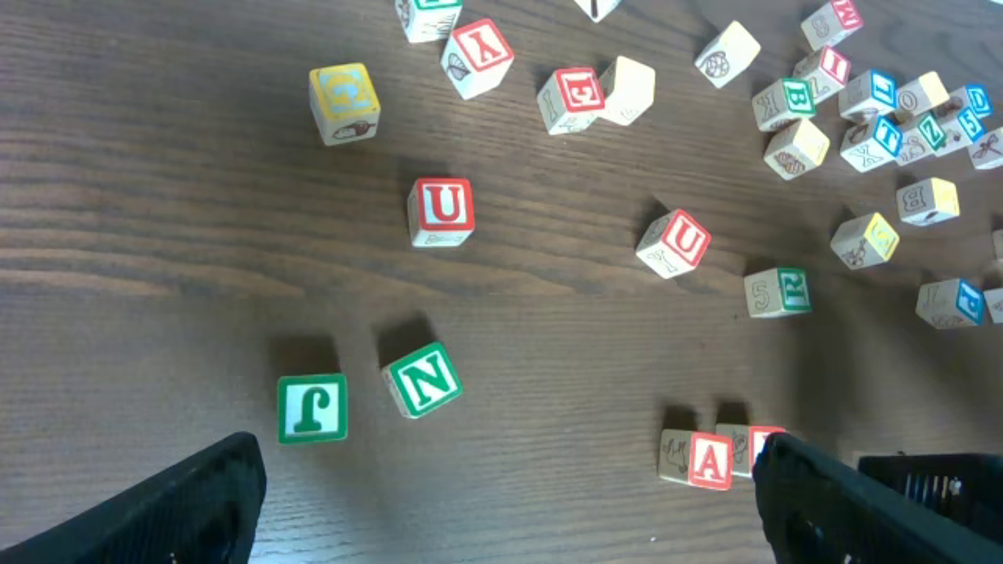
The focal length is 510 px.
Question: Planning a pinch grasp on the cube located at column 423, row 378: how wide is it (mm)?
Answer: Approximately 32mm.

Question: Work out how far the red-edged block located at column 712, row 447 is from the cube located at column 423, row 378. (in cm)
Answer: I'd say 17.7cm.

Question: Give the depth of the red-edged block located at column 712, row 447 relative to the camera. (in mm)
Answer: Maybe 300mm.

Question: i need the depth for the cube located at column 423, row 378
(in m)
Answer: About 0.252m.

